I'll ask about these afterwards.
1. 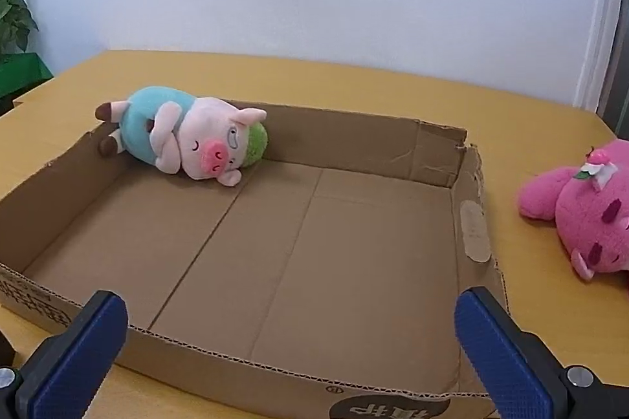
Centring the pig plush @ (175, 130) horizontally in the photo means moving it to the right.
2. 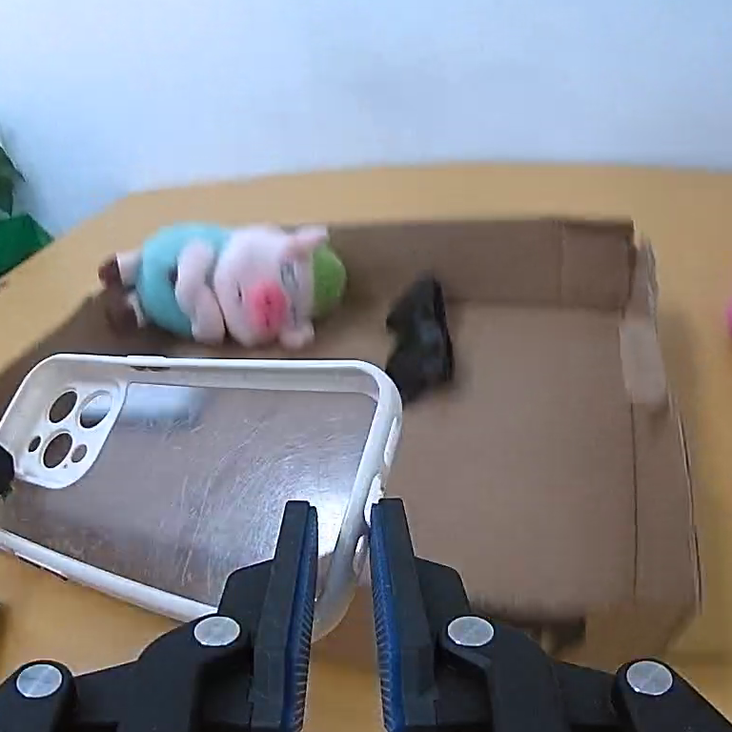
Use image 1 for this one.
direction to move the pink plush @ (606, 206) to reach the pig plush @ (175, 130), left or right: left
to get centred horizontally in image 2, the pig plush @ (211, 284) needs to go right.
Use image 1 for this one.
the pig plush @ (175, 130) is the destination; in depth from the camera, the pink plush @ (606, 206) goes farther
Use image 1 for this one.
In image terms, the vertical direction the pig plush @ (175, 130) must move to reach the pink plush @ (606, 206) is down.
